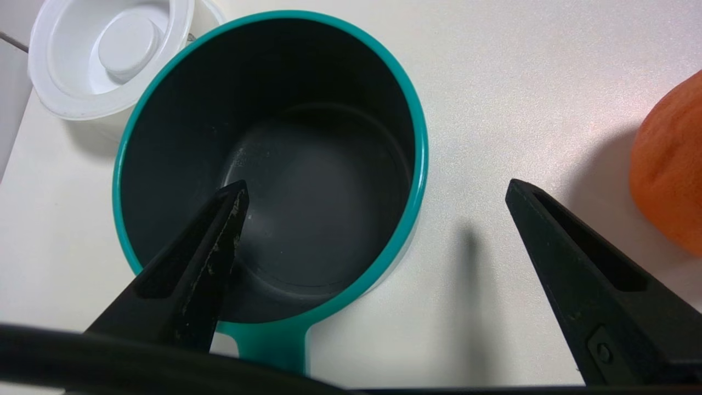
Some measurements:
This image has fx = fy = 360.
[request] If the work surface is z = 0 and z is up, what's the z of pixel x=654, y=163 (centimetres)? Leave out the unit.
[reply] 3.6
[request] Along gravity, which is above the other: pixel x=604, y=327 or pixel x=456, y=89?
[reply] pixel x=604, y=327
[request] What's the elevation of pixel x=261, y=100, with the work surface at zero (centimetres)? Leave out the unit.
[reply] 1.7
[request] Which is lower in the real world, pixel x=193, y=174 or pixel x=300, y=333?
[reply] pixel x=193, y=174
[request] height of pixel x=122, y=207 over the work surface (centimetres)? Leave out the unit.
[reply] 6.2
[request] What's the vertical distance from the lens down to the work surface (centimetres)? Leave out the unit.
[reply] 16.3
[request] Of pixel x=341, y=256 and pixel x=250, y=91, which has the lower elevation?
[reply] pixel x=341, y=256
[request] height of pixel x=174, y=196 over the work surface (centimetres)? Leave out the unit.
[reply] 3.6
